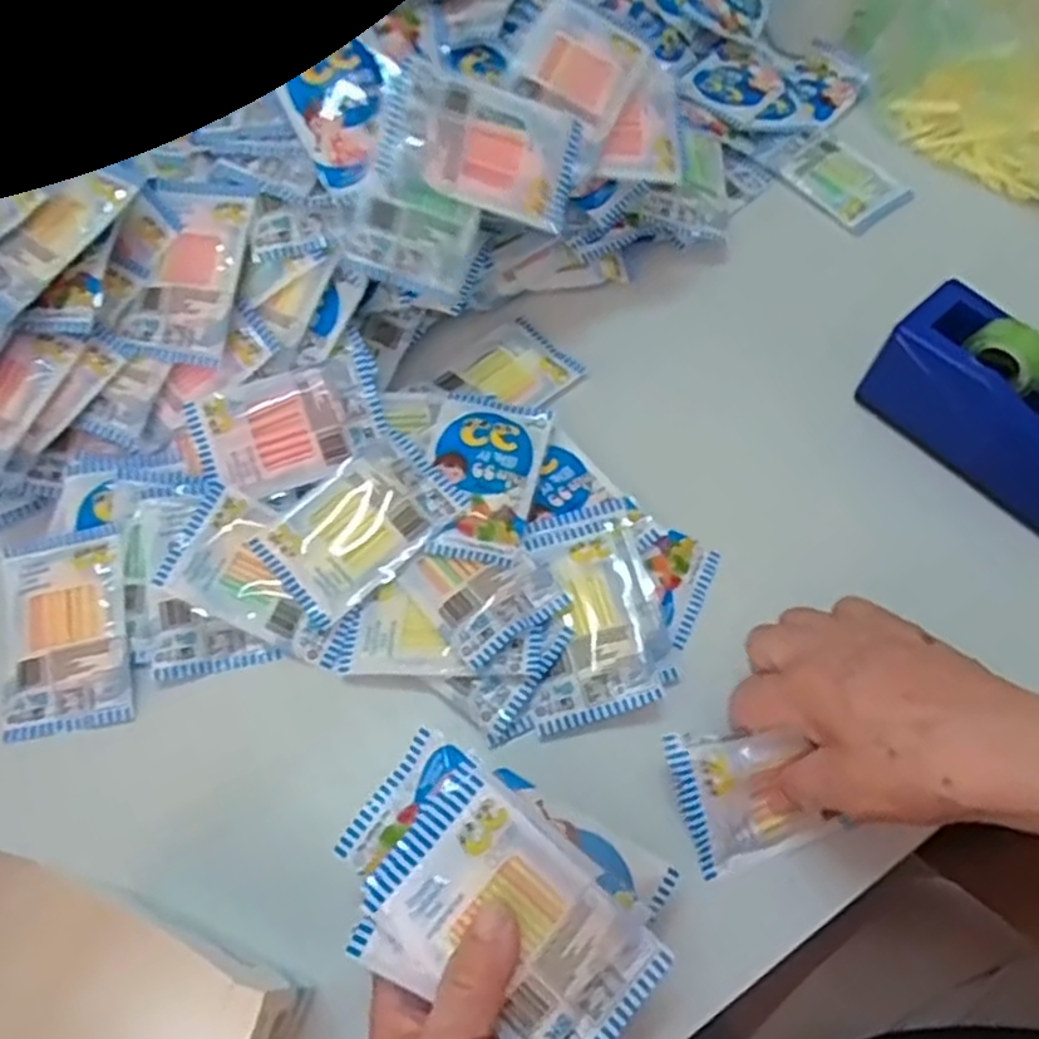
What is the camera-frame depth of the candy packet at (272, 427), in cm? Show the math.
Edges: (199, 462), (377, 387)
Physical span parallel to the image plane ~ 10.8 cm
Apparent span = sqrt((377 - 199)**2 + (462 - 387)**2) = 193 px
Focal length ~ 840 px
Distance = focal length * physical span / apparent span = 840 * 10.8 / 193 = 47.0 cm
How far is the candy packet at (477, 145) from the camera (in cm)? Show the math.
Edges: (382, 108), (573, 170)
Physical span parallel to the image plane ~ 10.9 cm
Apparent span = sqrt((573 - 382)**2 + (170 - 108)**2) = 201 px
Distance = focal length * physical span / apparent span = 840 * 10.9 / 201 = 45.6 cm
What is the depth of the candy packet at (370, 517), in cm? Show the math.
Edges: (290, 595), (438, 471)
Physical span parallel to the image plane ~ 10.4 cm
Apparent span = sqrt((438 - 290)**2 + (595 - 471)**2) = 193 px
Distance = focal length * physical span / apparent span = 840 * 10.4 / 193 = 45.3 cm
